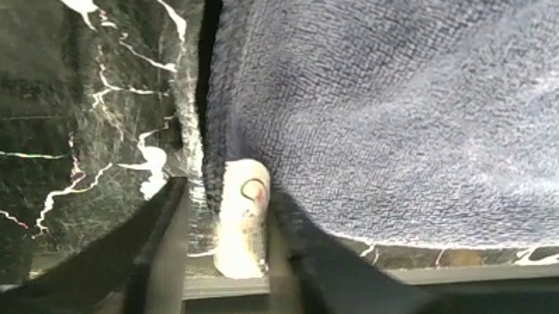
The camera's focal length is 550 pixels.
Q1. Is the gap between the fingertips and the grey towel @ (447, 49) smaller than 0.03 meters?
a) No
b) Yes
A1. a

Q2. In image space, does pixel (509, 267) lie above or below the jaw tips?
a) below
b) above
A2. a

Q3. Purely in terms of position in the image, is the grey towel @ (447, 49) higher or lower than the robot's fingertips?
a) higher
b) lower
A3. a

